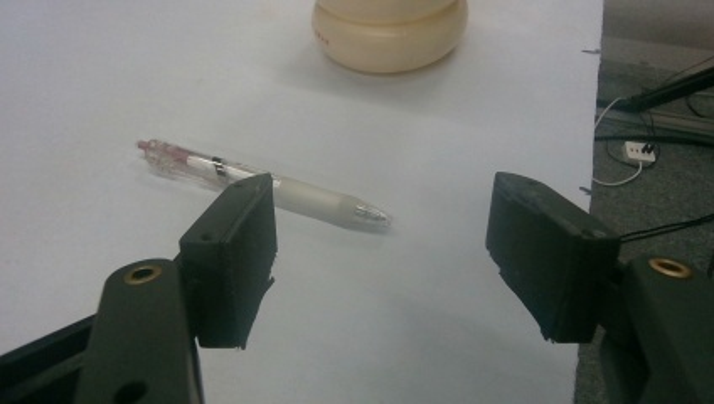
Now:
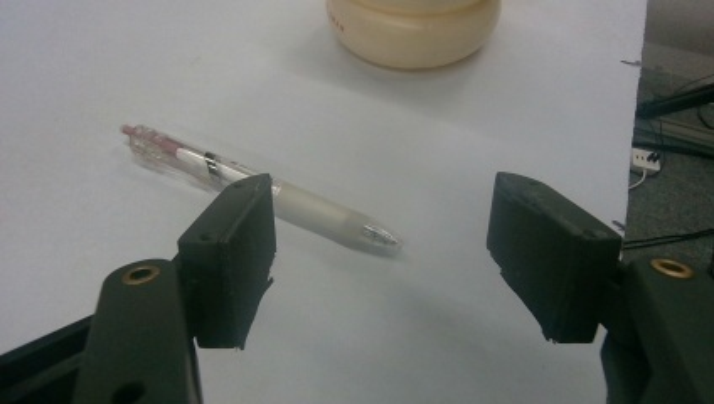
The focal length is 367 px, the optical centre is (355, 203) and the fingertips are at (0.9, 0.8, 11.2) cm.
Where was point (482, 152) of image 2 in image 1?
[461, 143]
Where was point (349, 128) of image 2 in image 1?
[339, 128]
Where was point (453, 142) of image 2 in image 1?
[435, 136]
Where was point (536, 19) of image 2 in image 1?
[503, 20]
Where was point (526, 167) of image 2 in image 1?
[502, 157]
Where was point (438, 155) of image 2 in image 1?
[422, 148]
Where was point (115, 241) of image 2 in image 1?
[136, 241]
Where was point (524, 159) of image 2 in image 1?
[499, 148]
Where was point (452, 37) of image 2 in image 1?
[425, 41]
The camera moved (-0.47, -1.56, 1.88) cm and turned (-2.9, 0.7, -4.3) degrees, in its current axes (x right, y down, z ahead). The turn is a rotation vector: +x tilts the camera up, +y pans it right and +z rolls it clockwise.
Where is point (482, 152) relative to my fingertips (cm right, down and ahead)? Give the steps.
Same point in image 1: (461, 143)
Lens distortion: small
Corrected for the turn = (461, 143) rotated by (2.9, -0.7, 4.3) degrees = (462, 132)
Parallax in x = 462 − 482 = -20 px
Pixels from centre = 462 − 355 = 107 px
Depth = (focal length × move right − pixels from centre × move ahead) / parallax = (367 × (-0.47) − 107 × 1.88) / (-20) = (-172.49 − 201.16) / (-20) = -373.65 / (-20) = 18.7 cm
Right of the camera = (x − centre x) × depth / focal length = (482 − 355) × 18.7 / 367 = 6.5 cm
Down from the camera = (y − centre y) × depth / focal length = (152 − 203) × 18.7 / 367 = -2.6 cm
From the fingertips = (right, down, depth) − fingertips = (6.5, -2.6, 18.7) − (0.9, 0.8, 11.2) = (5.6, -3.4, 7.5) cm
Between the fingers? no
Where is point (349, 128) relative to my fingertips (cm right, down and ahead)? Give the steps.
Same point in image 1: (339, 128)
Lens distortion: small
Corrected for the turn = (339, 128) rotated by (2.9, -0.7, 4.3) degrees = (341, 107)
Parallax in y = 107 − 128 = -21 px
Pixels from centre = 107 − 203 = -96 px
Depth = (focal length × move down − pixels from centre × move ahead) / parallax = (367 × (-1.56) − (-96) × 1.88) / (-21) = (-572.52 − (-180.48)) / (-21) = -392.04 / (-21) = 18.7 cm
Right of the camera = (x − centre x) × depth / focal length = (349 − 355) × 18.7 / 367 = -0.3 cm
Down from the camera = (y − centre y) × depth / focal length = (128 − 203) × 18.7 / 367 = -3.8 cm
From the fingertips = (right, down, depth) − fingertips = (-0.3, -3.8, 18.7) − (0.9, 0.8, 11.2) = (-1.2, -4.6, 7.5) cm
Between the fingers? no
